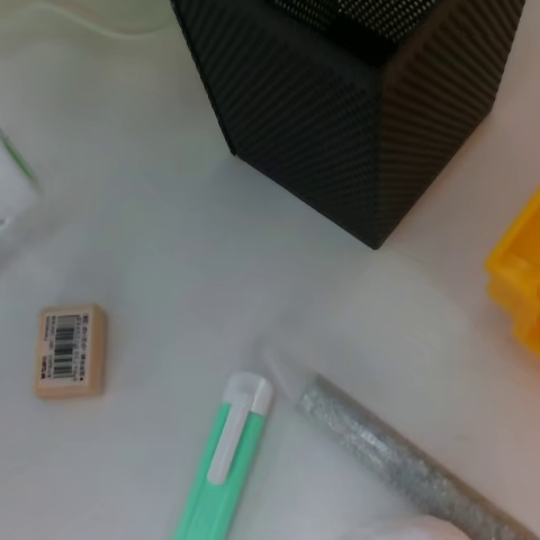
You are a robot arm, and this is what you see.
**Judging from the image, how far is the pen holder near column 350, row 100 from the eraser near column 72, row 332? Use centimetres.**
13.2 cm

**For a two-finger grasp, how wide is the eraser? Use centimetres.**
2.3 cm

